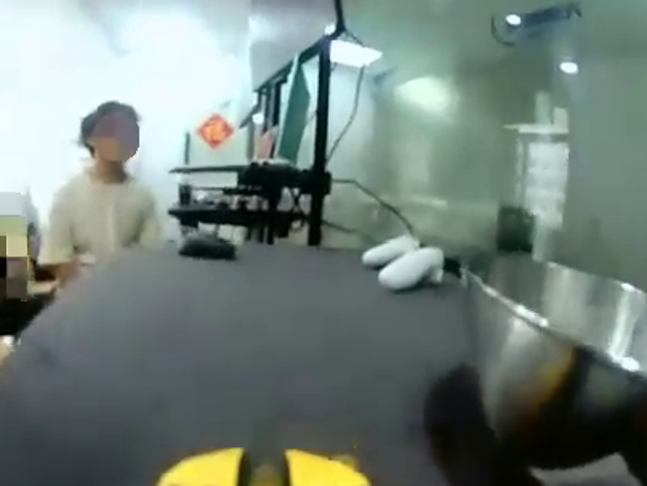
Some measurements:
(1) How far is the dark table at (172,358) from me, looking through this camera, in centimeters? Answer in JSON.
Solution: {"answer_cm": 20.3}
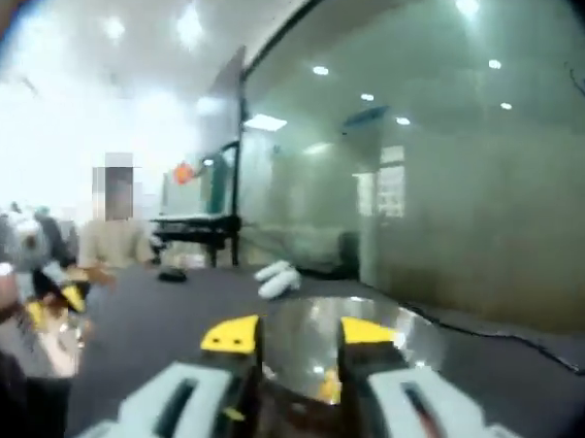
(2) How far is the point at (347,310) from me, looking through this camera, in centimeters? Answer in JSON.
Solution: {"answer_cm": 27.4}
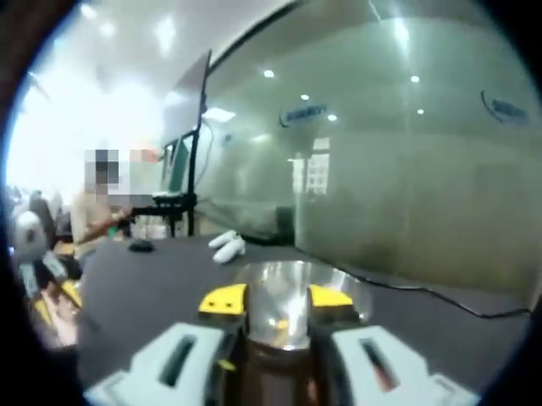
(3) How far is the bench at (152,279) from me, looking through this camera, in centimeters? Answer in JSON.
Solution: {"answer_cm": 31.3}
